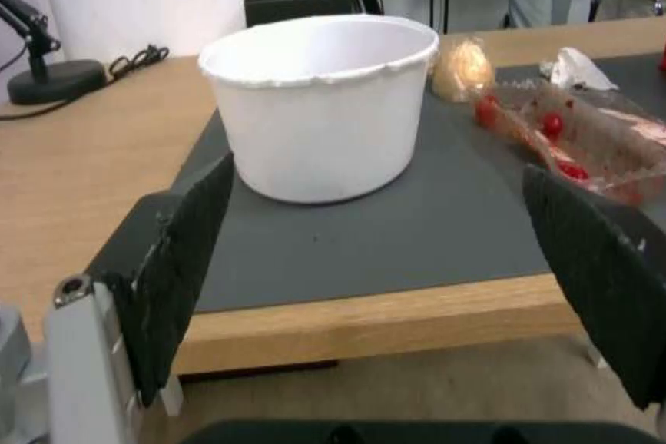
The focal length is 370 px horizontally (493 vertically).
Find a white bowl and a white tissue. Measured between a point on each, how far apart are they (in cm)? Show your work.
White bowl: pixel (318, 94), depth: about 27.3 cm
White tissue: pixel (574, 69), depth: about 51.1 cm
Difference in the image plane: about 34.1 cm
Depth difference = 51.1 - 27.3 = 23.8 cm
Straight-line distance = sqrt(difference in the image plane^2 + depth difference^2) = sqrt(34.1^2 + 23.8^2) = 41.6 cm
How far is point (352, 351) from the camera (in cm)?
24.1
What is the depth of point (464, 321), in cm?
23.5
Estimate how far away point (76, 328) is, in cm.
6.5
